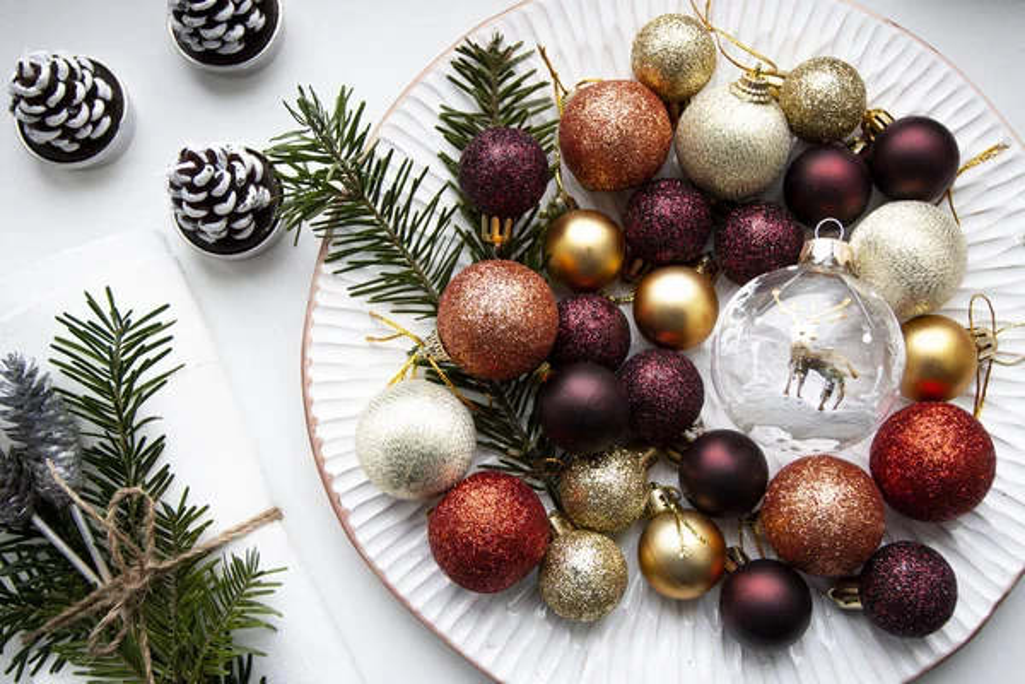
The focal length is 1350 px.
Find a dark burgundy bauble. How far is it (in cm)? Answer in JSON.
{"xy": [583, 407], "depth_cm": 42.7}
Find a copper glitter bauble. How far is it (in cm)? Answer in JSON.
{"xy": [824, 515], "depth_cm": 43.2}
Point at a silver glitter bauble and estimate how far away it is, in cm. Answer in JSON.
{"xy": [733, 139], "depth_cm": 44.4}
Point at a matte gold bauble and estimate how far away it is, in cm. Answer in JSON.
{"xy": [680, 549], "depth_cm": 44.4}
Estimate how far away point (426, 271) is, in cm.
46.6
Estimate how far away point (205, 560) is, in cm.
47.6
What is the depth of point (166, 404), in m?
0.48
